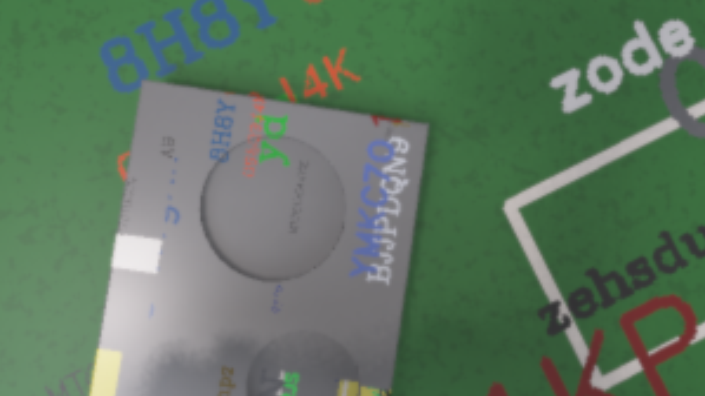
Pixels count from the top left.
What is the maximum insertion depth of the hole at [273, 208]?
about 4 mm
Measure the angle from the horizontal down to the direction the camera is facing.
about 84 deg
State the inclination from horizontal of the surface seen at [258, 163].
about 0 deg
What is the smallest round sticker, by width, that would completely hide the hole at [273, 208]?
about 38 mm
